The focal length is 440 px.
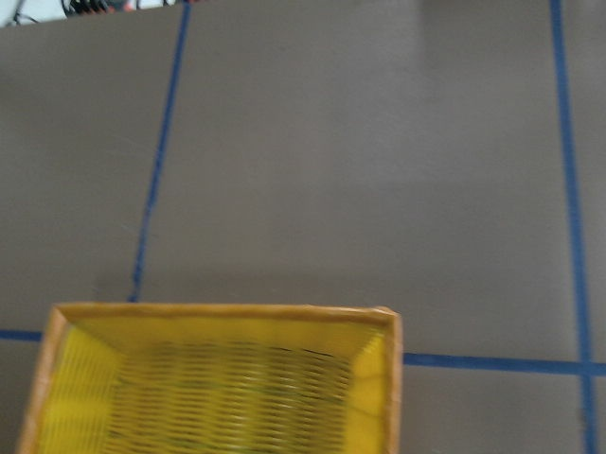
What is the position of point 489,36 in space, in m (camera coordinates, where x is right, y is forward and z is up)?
(0.185, 0.437, 0.189)

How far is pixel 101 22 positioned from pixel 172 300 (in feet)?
1.22

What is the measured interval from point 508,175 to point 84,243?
0.43 meters

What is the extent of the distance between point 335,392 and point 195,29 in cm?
42.8

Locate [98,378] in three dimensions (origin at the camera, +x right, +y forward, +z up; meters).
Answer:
(-0.183, 0.387, -0.136)

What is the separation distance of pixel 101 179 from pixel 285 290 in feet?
0.81

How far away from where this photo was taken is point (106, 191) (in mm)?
476

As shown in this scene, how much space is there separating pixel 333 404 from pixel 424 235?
166 mm

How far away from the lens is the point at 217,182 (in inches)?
17.83

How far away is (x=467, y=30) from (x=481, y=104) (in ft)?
0.28

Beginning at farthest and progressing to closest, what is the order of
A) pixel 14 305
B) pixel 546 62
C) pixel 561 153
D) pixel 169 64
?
pixel 169 64
pixel 14 305
pixel 546 62
pixel 561 153

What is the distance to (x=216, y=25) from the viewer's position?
51.0 cm

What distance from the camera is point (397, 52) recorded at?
1.486ft

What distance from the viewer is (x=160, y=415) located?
15.21 inches

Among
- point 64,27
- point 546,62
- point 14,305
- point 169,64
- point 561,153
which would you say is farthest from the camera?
point 64,27

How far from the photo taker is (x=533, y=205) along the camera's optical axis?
384 millimetres

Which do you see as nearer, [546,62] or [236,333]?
[236,333]

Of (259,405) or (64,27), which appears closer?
(259,405)

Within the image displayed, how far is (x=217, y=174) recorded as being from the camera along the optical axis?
455 mm

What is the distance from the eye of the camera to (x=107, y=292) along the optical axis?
1.451 feet

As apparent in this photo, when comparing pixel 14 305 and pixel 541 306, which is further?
pixel 14 305

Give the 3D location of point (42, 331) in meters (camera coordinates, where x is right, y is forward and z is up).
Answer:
(-0.267, 0.445, -0.108)

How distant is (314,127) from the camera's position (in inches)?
17.65
